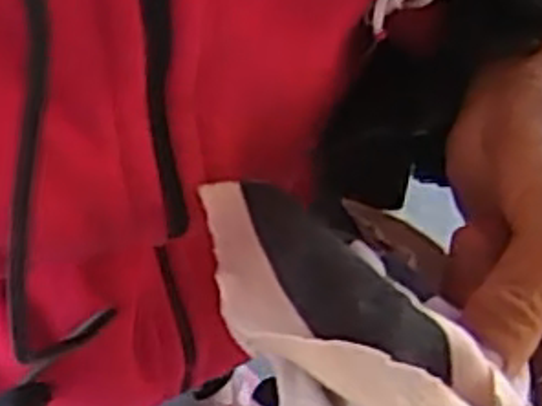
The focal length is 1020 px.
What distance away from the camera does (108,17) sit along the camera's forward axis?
243 millimetres

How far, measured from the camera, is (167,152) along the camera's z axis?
0.997 ft

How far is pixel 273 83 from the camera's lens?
0.983ft

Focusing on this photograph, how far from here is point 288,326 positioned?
0.26m

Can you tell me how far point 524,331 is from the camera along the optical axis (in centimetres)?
27.7

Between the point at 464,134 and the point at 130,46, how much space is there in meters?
0.12

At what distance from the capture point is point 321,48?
0.993 feet

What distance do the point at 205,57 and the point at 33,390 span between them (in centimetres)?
25.1

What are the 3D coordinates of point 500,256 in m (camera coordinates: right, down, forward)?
(0.063, 0.015, 0.284)

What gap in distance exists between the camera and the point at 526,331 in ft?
0.91

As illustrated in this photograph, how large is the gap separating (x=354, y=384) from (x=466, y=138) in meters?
0.12

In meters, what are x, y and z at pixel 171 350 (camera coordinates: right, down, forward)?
(-0.050, 0.073, 0.503)

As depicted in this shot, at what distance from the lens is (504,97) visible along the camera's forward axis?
30.9 centimetres

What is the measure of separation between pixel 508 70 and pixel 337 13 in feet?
0.18

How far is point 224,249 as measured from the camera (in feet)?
0.99

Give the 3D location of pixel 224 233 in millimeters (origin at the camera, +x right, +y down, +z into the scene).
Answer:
(-14, 9, 306)
